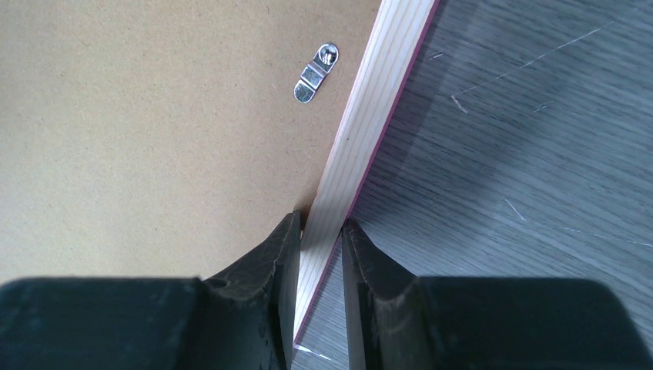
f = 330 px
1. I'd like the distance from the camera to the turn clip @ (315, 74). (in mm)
131 mm from the camera.
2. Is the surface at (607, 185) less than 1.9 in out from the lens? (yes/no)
no
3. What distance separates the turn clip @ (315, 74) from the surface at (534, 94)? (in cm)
Around 7.8 cm, point to point.
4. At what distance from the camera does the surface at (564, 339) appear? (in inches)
The surface at (564, 339) sits about 1.2 in away.
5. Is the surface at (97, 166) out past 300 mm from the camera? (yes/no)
no
